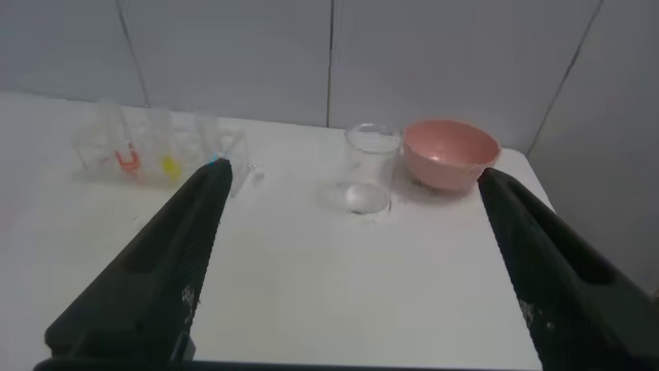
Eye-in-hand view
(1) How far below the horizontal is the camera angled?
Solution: 38°
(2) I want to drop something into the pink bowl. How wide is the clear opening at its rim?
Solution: 13.7 cm
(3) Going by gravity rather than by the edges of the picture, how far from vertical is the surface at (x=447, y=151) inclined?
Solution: 49°
